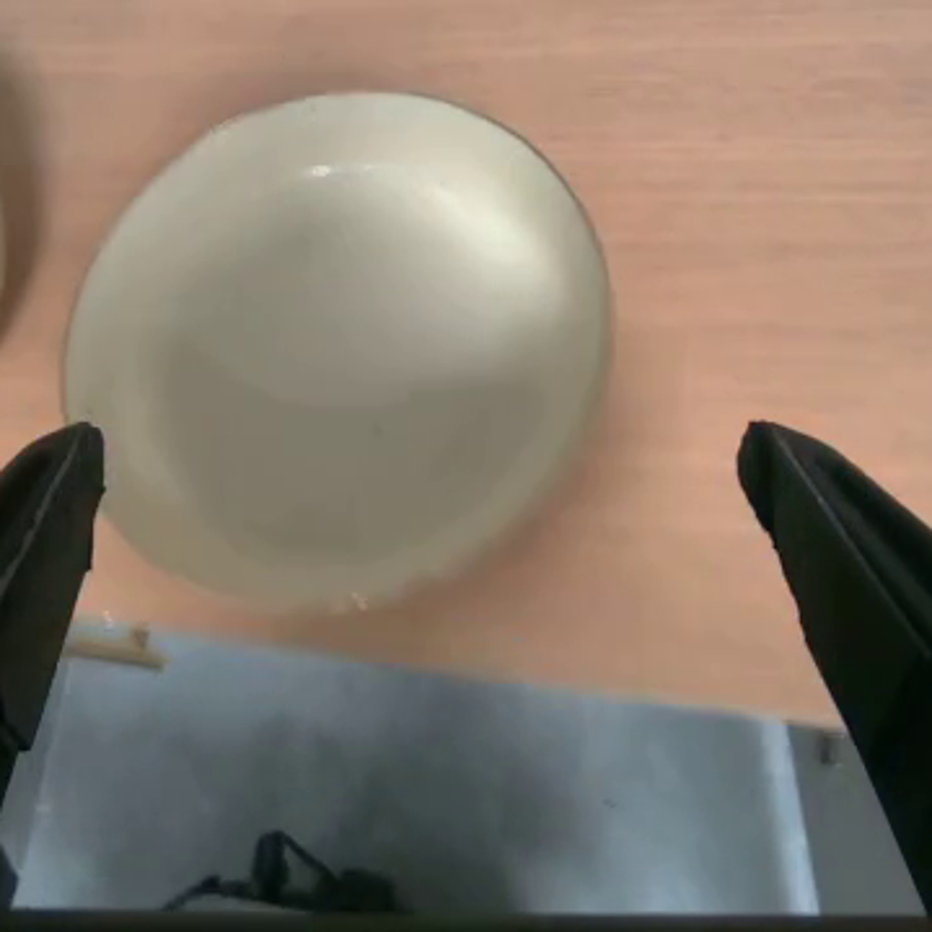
### How wide is the bowl at (x=335, y=366), so I know how far to open the claw (mm)?
Around 158 mm.

